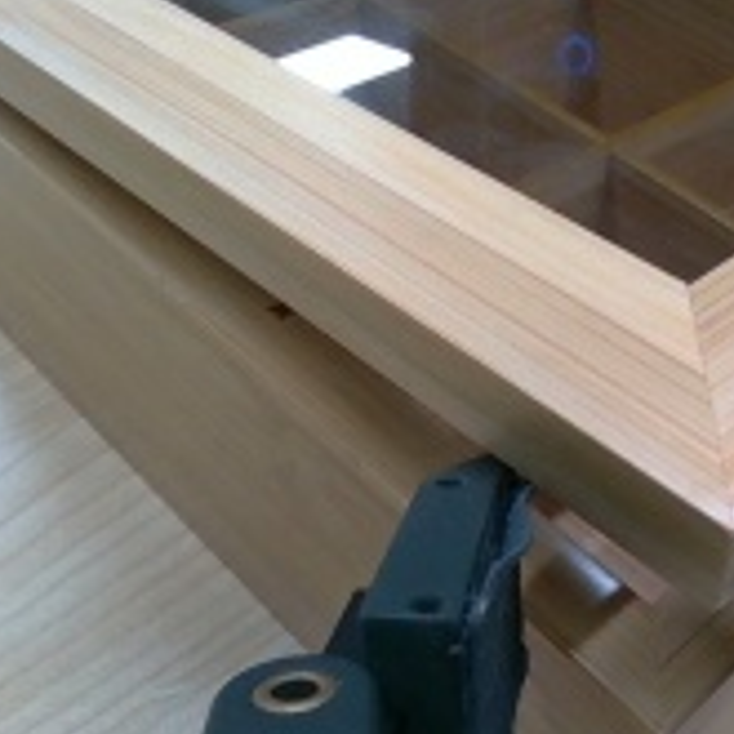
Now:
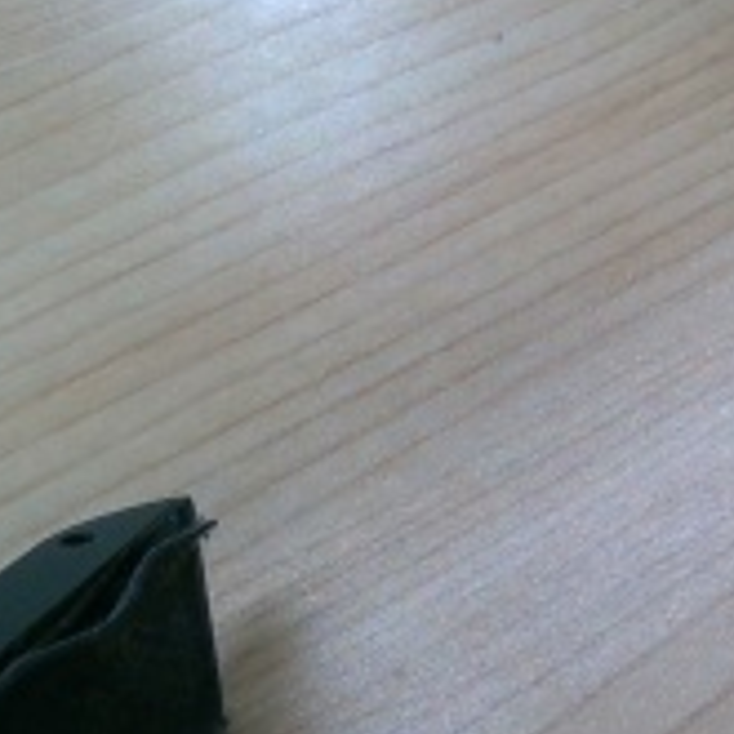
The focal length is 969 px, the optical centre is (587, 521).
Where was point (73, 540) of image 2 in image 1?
on the gripper
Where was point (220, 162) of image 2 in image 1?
out of view
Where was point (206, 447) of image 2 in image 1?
out of view
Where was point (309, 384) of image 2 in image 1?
out of view
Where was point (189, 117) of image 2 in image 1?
out of view
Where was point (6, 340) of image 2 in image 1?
out of view
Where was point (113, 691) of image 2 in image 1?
on the gripper
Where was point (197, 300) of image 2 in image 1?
out of view
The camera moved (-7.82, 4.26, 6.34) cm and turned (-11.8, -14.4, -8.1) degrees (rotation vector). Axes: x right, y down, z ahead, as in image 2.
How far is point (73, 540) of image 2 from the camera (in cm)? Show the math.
Same point in image 1: it moves with the camera, so can't triangulate
Estimated depth ≈ 7.7 cm
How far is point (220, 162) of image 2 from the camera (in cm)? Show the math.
Same point in image 1: out of view, so can't triangulate
Estimated depth ≈ 13.1 cm
